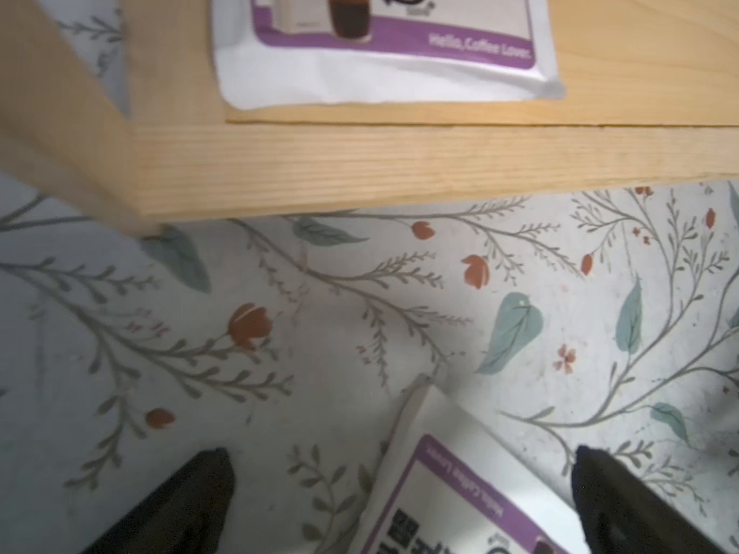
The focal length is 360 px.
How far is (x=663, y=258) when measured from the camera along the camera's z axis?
0.153 m

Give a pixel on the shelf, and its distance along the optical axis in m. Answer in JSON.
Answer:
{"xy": [440, 169], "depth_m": 0.101}

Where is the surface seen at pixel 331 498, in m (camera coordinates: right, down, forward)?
(-0.011, 0.060, 0.110)

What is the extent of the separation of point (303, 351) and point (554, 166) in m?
0.095

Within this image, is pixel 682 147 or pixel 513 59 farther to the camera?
pixel 682 147

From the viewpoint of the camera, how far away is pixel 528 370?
0.131m

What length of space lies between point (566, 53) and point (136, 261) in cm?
14.8

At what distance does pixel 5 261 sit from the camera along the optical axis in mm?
95

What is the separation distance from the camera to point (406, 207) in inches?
4.83

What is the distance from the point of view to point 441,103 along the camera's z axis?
10.5 cm

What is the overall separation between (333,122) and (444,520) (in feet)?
0.373

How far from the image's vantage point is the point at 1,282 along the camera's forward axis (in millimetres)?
95

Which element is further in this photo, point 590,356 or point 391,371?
point 590,356

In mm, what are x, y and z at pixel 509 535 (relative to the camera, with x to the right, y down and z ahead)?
(46, 79, 119)

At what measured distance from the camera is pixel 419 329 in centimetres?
12.1

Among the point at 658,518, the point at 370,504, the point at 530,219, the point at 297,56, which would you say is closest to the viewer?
the point at 658,518

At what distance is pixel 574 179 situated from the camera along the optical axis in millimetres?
113

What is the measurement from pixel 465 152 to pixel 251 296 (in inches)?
2.89
